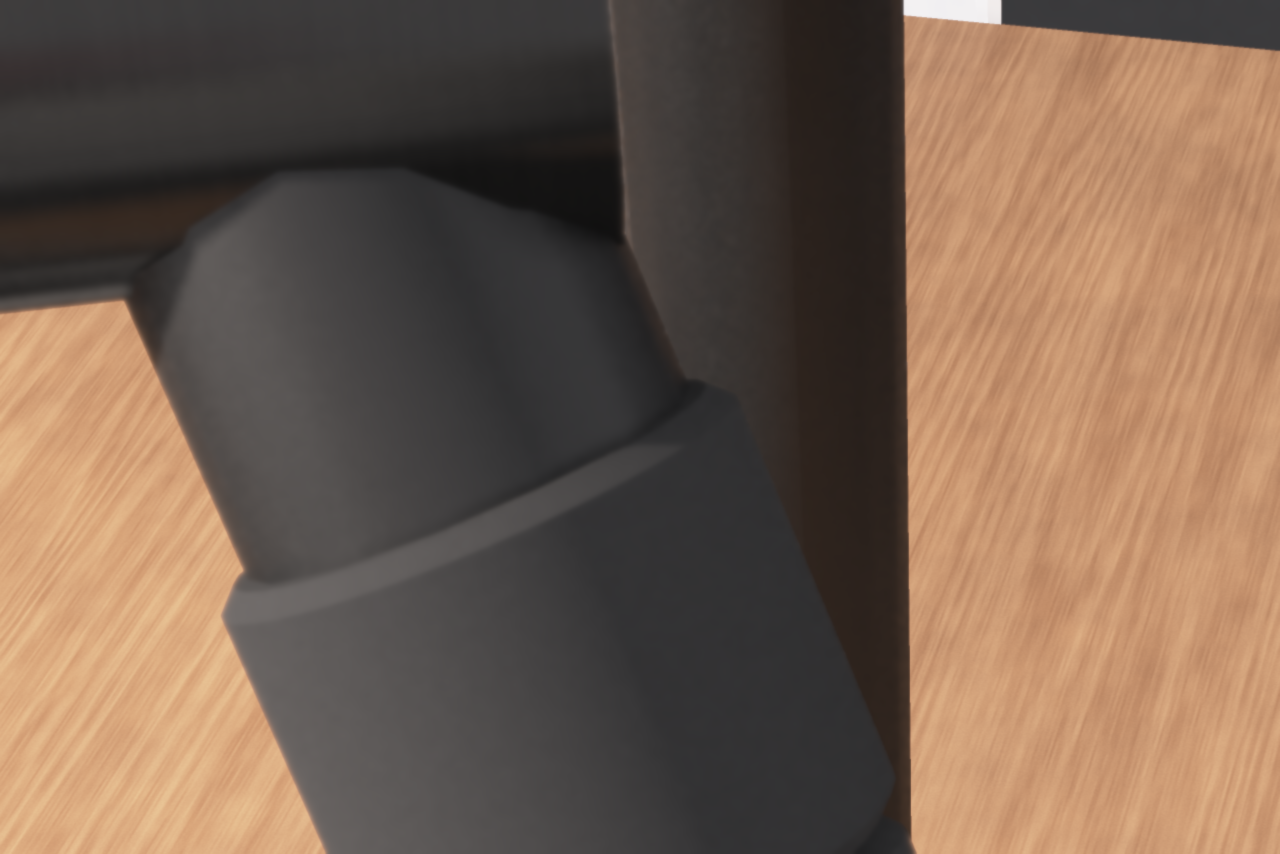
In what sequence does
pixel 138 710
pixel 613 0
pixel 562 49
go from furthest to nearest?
1. pixel 138 710
2. pixel 613 0
3. pixel 562 49

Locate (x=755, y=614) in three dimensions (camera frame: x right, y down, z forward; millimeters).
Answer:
(14, 23, 428)

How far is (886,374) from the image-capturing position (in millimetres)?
772

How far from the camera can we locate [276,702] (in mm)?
434

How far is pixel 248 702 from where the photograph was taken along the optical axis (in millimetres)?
1303

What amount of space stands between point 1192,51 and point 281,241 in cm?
126.1

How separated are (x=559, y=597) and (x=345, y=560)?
0.088 ft

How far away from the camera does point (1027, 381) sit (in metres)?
1.431

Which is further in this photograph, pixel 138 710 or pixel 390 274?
pixel 138 710

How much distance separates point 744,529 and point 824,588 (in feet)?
1.222

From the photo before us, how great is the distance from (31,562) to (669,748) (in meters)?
0.991

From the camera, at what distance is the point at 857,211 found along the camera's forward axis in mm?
732

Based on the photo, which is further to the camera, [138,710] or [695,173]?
[138,710]

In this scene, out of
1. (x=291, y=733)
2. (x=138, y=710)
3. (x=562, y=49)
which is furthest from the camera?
(x=138, y=710)

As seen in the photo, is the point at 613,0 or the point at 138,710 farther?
the point at 138,710

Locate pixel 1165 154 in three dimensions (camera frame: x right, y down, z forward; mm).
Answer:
(231, -120, 1561)

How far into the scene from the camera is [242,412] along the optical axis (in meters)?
0.423

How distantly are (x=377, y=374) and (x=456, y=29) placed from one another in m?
0.042

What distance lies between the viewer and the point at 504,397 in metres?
0.417

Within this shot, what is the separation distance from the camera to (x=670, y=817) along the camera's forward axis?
1.374 ft

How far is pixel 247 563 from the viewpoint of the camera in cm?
44.1

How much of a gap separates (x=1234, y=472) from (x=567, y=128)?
3.255 feet

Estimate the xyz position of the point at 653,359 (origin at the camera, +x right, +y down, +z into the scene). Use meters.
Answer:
(0.002, -0.008, 0.434)
